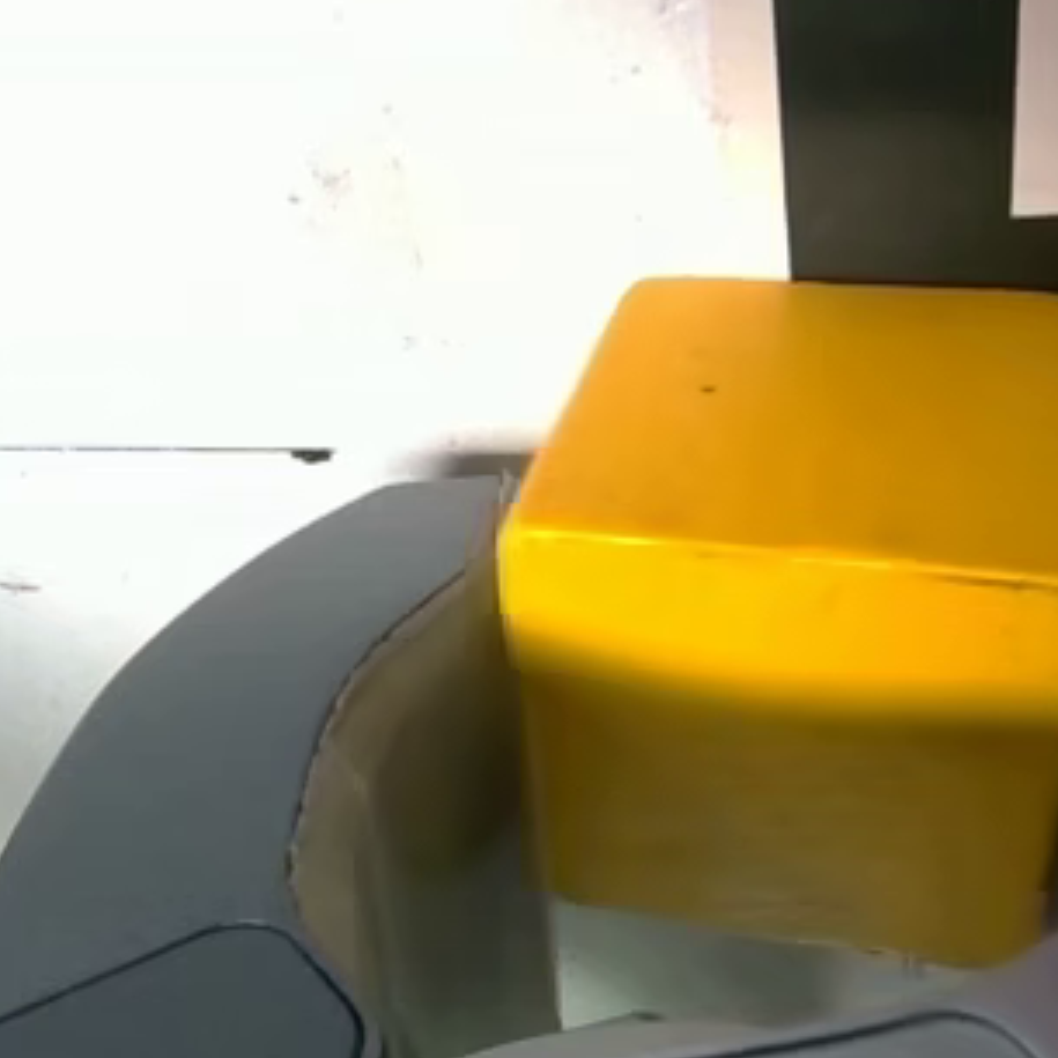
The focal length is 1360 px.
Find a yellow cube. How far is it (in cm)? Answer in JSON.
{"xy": [803, 546], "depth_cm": 9.0}
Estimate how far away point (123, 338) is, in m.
0.145
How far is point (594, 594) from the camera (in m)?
0.096
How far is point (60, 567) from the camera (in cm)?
17.0
